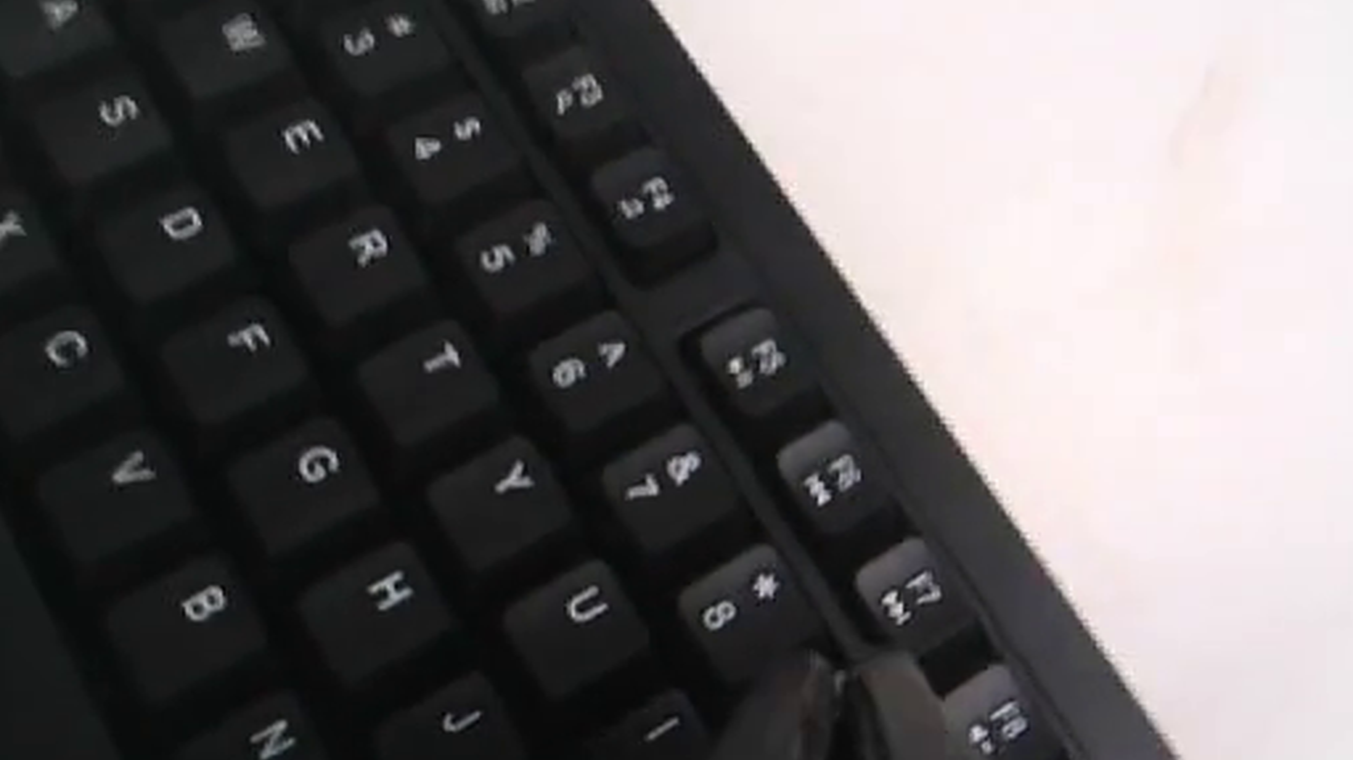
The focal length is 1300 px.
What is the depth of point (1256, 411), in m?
0.216
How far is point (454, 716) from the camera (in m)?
0.156
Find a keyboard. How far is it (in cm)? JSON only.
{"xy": [432, 446], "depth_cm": 16.6}
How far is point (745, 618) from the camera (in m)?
0.164
